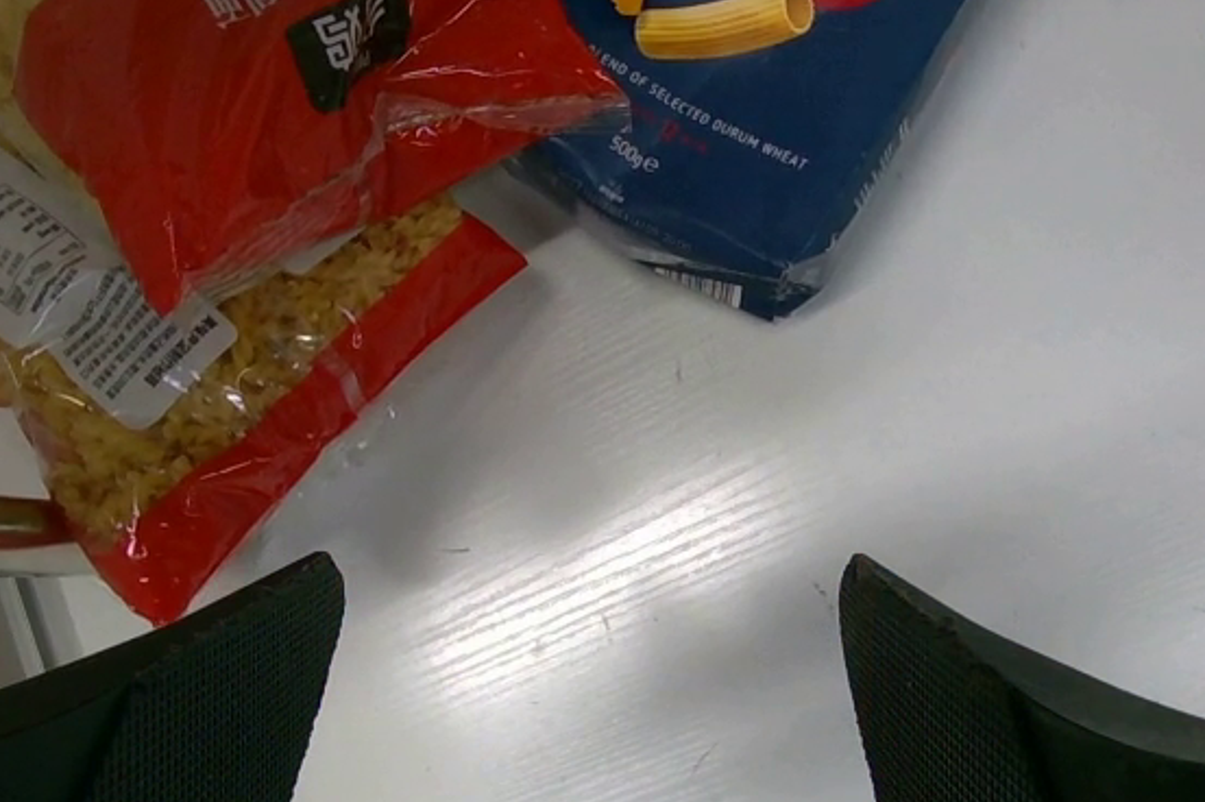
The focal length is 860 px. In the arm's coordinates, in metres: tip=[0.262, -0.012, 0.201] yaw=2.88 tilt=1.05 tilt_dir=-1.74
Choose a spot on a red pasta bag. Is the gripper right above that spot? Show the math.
Red pasta bag: pixel (253, 99)
Where the gripper would land: (684, 590)
Gap right in the picture ≈ -0.100 m
Gap up in the picture ≈ 0.124 m
Picture right, in the arm's axes = (cos(yaw), sin(yaw)) = (cos(2.88), sin(2.88)) = (-0.966, 0.259)
Picture up, in the arm's axes = (-sin(yaw), cos(yaw)) = (-0.259, -0.966)
Move = gap right × picture right + gap up × picture up = -0.100 × (-0.966, 0.259) + 0.124 × (-0.259, -0.966) = (0.064, -0.146) m
Target = tip + move = (0.262, -0.012) + (0.064, -0.146) = (0.326, -0.158) m
Distance to move = √(0.064² + (-0.146)²) = 0.159 m
Lined up (within 0.02 m)? 0.159 ≥ 0.02, so no
